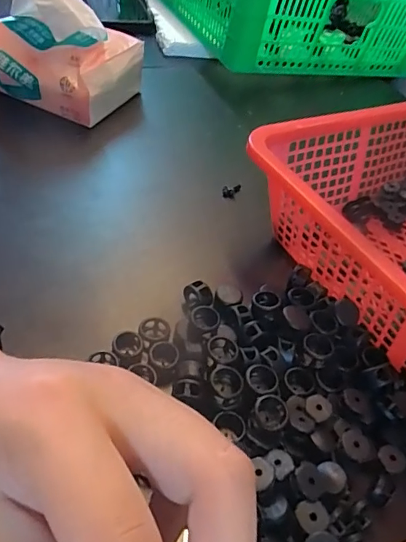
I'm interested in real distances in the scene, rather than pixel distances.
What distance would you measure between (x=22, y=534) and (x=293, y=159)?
10.53 inches

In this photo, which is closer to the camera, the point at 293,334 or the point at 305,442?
the point at 305,442

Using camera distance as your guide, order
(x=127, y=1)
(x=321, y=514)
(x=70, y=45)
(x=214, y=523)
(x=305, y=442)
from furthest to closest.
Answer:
(x=127, y=1), (x=70, y=45), (x=305, y=442), (x=321, y=514), (x=214, y=523)

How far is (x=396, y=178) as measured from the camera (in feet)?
1.27

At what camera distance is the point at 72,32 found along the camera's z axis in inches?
14.96

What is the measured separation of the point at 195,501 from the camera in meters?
0.11

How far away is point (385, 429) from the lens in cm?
23.7

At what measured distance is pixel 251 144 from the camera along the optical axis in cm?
28.6

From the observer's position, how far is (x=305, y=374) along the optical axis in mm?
250

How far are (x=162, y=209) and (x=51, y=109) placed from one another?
14.6 cm

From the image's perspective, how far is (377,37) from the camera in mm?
540

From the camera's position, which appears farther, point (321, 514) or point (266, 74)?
point (266, 74)

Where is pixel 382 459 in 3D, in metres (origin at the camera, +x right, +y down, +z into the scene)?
(0.085, 0.089, 0.226)

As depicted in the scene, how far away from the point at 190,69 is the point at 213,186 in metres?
0.22

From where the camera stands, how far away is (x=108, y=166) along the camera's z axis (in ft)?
1.20

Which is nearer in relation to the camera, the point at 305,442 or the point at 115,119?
the point at 305,442

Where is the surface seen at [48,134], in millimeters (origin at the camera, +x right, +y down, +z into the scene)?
(-135, -120, 391)

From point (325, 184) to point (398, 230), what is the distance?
0.222ft

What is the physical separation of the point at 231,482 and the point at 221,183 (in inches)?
11.70

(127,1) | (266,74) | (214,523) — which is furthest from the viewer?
(127,1)

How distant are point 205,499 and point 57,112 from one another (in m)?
0.37

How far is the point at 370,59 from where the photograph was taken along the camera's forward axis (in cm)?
56.3

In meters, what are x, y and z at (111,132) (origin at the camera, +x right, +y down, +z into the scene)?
(-0.083, -0.126, 0.408)
